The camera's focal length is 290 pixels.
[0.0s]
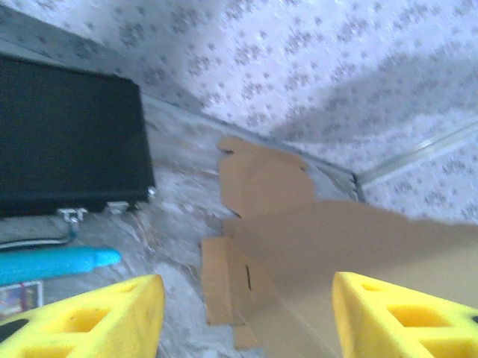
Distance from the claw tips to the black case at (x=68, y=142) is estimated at 360 mm.
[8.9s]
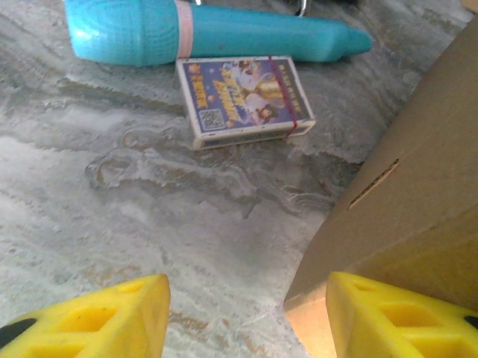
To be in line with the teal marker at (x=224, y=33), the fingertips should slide 15 mm left.
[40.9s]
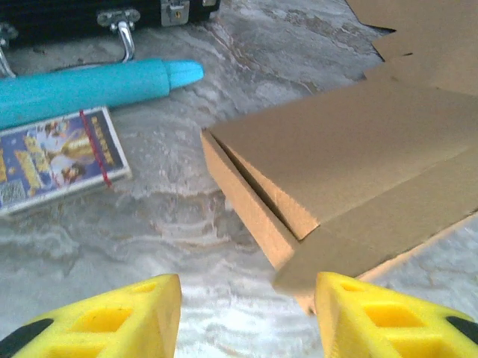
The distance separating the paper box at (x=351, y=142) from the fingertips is 130 mm.
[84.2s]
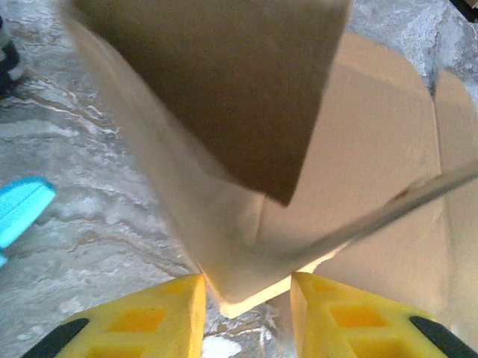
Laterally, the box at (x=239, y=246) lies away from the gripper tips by 4 mm left.
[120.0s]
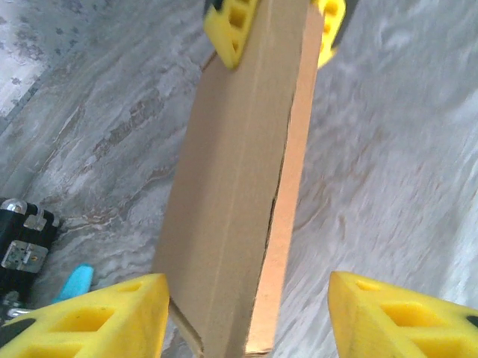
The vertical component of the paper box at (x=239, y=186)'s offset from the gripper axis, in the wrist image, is 8 mm up.
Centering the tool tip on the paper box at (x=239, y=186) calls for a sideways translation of 4 mm left.
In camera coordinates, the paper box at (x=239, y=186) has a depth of 141 mm.
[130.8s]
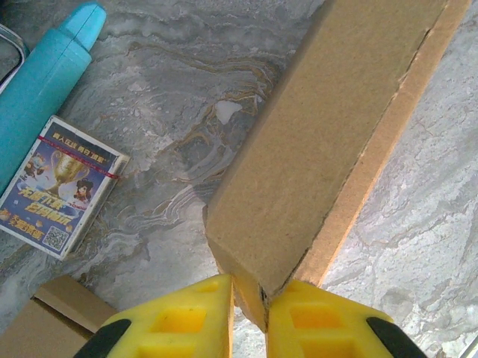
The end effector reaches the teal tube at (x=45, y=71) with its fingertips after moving 140 mm left, 53 mm up and 143 mm forward.
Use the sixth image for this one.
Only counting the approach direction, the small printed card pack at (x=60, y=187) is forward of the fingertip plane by 116 mm.
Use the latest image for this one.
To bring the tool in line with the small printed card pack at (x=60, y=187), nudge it left.
